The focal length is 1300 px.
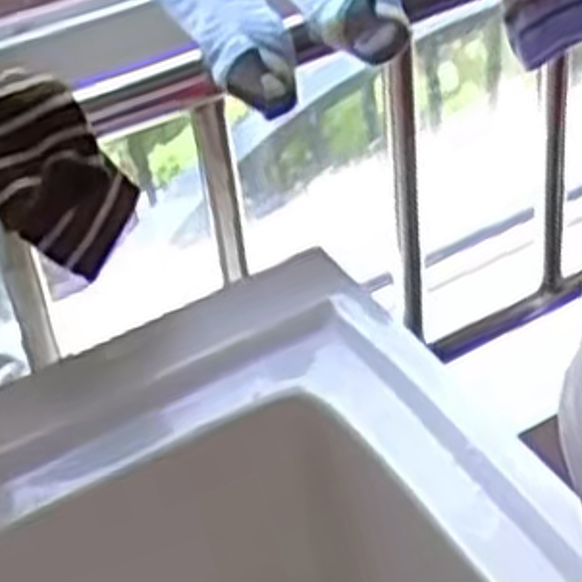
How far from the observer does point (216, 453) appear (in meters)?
0.695

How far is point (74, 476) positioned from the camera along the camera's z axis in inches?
26.72

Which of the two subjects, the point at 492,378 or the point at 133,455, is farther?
the point at 492,378

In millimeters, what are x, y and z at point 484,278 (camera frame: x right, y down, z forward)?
(164, -11, 1100)

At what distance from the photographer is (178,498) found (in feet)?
2.272

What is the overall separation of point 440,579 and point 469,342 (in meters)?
0.324

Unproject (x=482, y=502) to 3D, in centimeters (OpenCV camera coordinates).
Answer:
(9.1, 9.9, 62.3)

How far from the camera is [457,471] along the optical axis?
65.3cm

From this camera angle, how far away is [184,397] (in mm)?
703

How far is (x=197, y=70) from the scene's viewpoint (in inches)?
28.83

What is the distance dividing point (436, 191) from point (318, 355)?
1.311 feet

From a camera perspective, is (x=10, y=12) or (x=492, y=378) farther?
(x=492, y=378)

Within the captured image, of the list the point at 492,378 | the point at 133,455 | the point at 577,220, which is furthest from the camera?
the point at 577,220

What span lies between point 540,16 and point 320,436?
306 mm

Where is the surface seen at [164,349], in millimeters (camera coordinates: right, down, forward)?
(-69, 32, 722)

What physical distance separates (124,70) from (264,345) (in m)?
0.171

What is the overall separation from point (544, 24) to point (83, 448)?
0.386 m

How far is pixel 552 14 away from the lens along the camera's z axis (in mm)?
810

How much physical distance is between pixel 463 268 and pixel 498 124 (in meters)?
0.125

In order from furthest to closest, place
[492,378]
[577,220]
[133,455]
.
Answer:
[577,220] > [492,378] > [133,455]

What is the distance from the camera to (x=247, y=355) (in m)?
0.715

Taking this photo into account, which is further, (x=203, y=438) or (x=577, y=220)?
(x=577, y=220)

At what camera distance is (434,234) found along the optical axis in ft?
3.552
